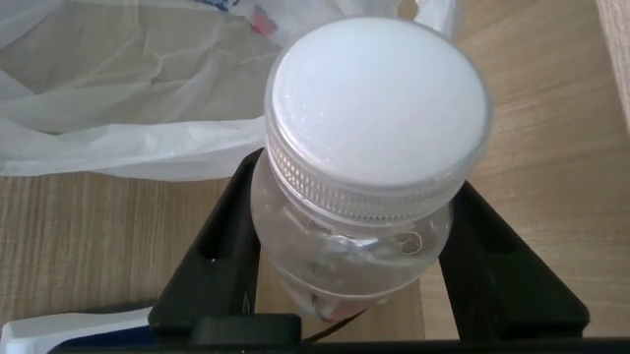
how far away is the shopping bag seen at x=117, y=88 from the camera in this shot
8.6 inches
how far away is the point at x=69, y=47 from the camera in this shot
8.2 inches
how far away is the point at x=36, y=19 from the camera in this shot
7.9 inches
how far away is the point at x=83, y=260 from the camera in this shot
7.9 inches
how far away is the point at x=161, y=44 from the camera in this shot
9.7 inches
